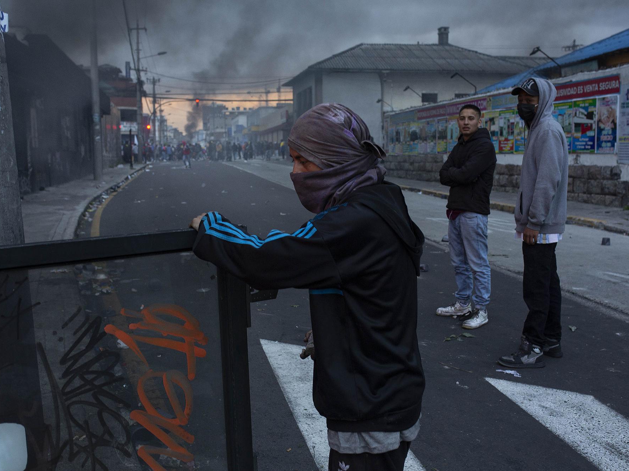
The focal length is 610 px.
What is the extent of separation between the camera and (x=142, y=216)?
1228 cm

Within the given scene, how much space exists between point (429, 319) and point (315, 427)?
7.73 ft

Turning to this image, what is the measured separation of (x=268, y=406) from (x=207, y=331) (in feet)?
6.80

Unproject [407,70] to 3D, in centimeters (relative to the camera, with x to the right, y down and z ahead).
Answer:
(558, -991, 3656)

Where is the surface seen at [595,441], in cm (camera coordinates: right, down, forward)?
(155, 114, 338)

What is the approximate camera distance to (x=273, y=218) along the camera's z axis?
11.9m

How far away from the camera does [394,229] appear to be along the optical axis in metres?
1.66

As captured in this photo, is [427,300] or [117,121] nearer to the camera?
[427,300]

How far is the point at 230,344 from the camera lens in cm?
185

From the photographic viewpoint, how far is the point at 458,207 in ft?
17.0

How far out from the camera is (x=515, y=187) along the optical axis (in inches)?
665

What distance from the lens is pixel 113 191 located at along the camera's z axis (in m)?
19.3

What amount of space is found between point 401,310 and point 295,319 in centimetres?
392

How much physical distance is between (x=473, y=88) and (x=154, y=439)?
129ft

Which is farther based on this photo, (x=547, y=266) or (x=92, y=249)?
(x=547, y=266)

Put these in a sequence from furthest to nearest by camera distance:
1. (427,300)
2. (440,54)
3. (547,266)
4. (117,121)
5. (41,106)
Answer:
1. (117,121)
2. (440,54)
3. (41,106)
4. (427,300)
5. (547,266)

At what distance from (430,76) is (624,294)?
108 ft

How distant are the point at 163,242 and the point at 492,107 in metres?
17.4

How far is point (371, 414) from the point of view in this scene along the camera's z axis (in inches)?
66.9

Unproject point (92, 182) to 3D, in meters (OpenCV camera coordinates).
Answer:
(-7.99, -1.90, 22.02)

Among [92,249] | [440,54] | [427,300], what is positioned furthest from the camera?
[440,54]

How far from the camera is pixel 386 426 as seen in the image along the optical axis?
1.72 metres

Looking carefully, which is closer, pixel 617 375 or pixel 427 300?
pixel 617 375
